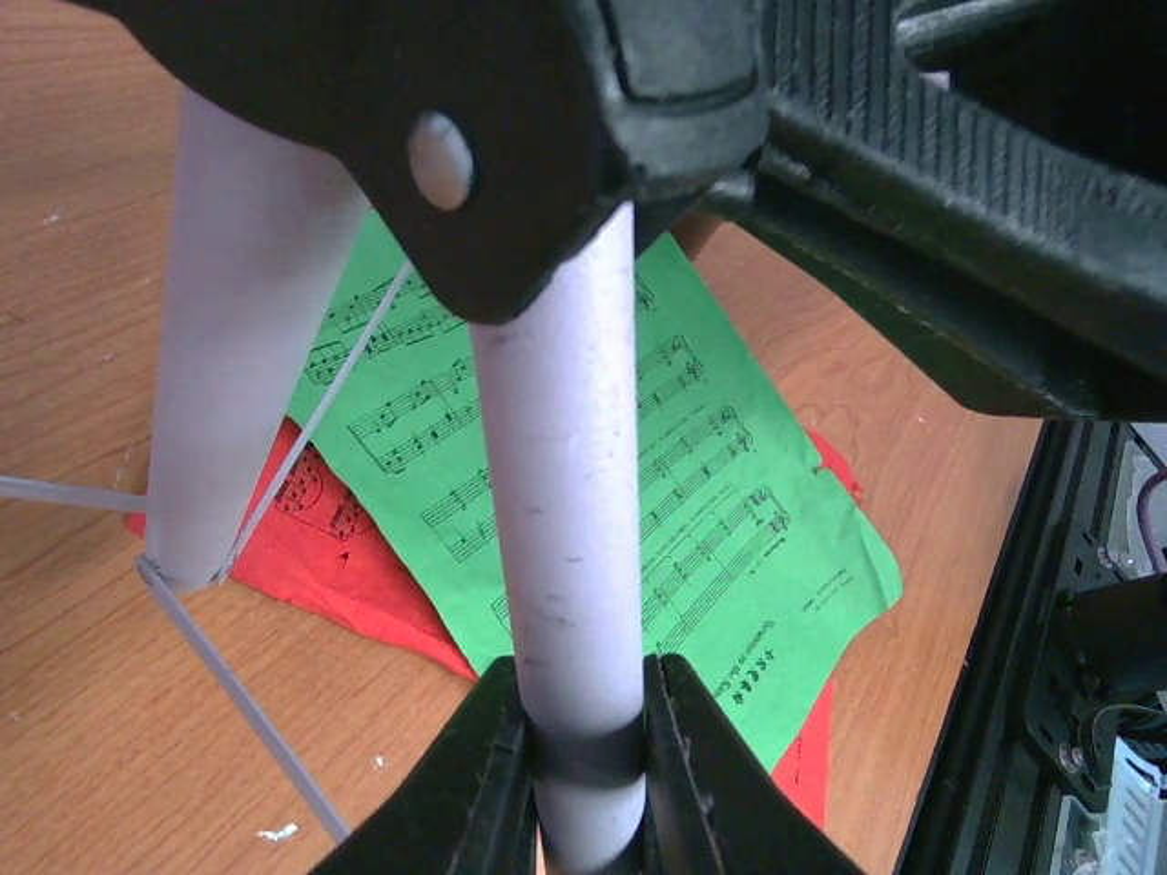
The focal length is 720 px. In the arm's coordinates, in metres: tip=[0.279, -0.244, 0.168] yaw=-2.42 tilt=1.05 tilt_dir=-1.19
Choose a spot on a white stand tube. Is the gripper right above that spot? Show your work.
White stand tube: pixel (575, 547)
Where the gripper would land: (330, 784)
Error right in the image ~ -0.022 m (measured in the arm's xy plane; from this camera angle, the point appears right of the landing spot)
Error up in the image ~ 0.005 m
Image right, in the arm's axes = (cos(yaw), sin(yaw)) = (cos(-2.42), sin(-2.42)) = (-0.751, -0.661)
Image up, in the arm's axes = (-sin(yaw), cos(yaw)) = (0.661, -0.751)
Move = error right * image right + error up * image up = -0.022 * (-0.751, -0.661) + 0.005 * (0.661, -0.751) = (0.020, 0.011) m
Goal = tip + move = (0.279, -0.244) + (0.020, 0.011) = (0.299, -0.233) m
Distance to move = sqrt(0.020**2 + 0.011**2) = 0.023 m
Lined up (within 0.02 m)? 0.023 >= 0.02, so no
